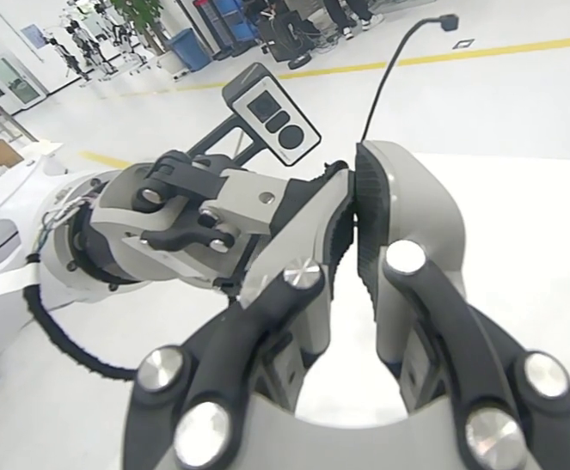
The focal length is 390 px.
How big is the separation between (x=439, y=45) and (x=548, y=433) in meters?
2.90

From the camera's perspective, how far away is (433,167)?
22.29 inches

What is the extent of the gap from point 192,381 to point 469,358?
0.163 ft

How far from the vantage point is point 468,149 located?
5.110 feet

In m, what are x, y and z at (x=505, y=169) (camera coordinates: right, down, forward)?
(0.307, -0.090, 0.482)

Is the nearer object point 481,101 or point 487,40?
point 481,101

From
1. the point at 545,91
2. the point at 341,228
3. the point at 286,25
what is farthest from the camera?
the point at 286,25

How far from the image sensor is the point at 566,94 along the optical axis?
1.43m

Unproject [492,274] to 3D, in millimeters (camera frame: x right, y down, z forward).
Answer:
(226, 43, 396)

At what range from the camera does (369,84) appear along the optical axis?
2.51 meters

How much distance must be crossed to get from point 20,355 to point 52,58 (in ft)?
19.46

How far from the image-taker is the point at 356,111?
2.33m

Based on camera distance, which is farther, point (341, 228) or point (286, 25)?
point (286, 25)

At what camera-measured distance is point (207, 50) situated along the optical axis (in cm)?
516.2

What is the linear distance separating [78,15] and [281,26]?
14.181 feet

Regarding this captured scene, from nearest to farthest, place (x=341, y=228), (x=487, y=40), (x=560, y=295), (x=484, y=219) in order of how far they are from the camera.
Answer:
(x=341, y=228) → (x=560, y=295) → (x=484, y=219) → (x=487, y=40)

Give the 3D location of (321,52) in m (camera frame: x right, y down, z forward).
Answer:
(0.357, -1.804, 3.528)

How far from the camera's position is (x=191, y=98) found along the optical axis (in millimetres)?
4349

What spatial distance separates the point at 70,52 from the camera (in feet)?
21.22

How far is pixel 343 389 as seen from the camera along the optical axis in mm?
407

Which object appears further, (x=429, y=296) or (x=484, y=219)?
(x=484, y=219)

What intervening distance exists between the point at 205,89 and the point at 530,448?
4768 millimetres

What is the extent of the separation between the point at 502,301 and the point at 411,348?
347 mm
